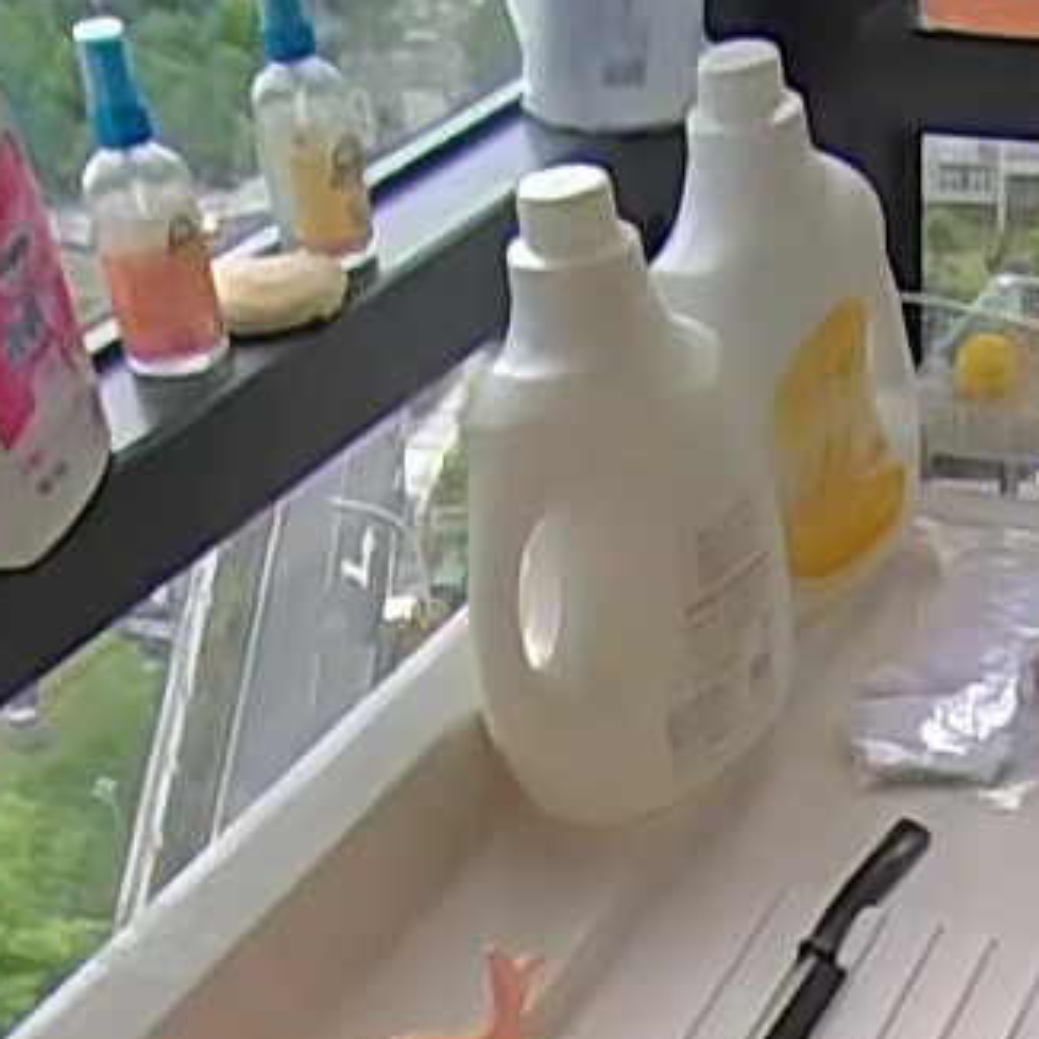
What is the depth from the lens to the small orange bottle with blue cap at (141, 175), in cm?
73.4
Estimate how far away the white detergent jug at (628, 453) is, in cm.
82.2
